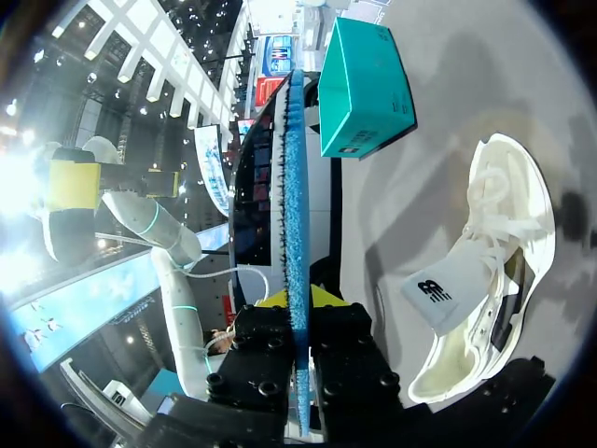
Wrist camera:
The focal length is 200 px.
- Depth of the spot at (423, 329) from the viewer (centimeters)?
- 27.8 cm
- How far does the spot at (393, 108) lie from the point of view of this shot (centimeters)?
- 30.8 cm
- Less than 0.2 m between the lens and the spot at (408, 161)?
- nope
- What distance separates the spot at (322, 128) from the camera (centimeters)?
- 65.4 cm
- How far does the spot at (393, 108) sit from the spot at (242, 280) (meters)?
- 2.783 m
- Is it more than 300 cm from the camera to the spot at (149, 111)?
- yep
